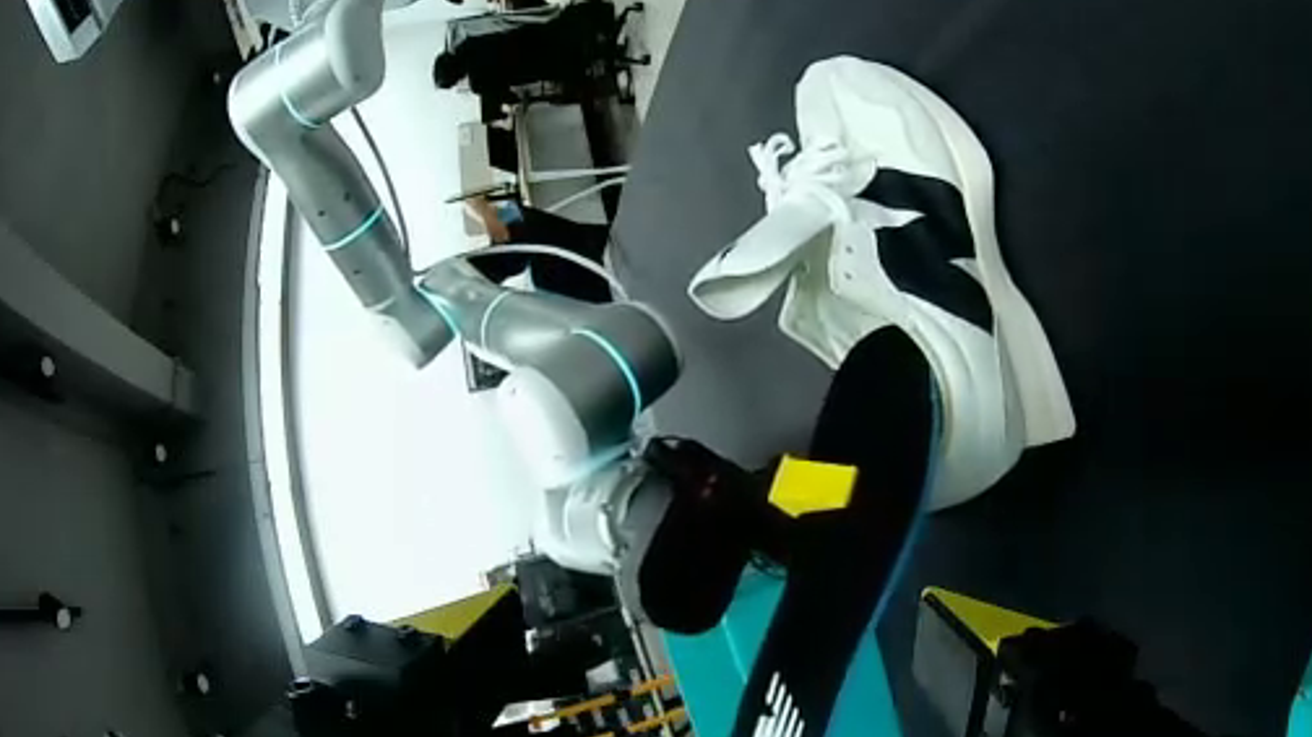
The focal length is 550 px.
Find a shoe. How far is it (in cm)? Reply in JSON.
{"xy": [878, 227], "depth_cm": 26.1}
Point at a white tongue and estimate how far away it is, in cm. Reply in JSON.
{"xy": [753, 266], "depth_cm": 24.8}
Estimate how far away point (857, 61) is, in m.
0.293
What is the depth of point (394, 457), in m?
2.833
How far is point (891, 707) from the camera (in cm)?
46.4
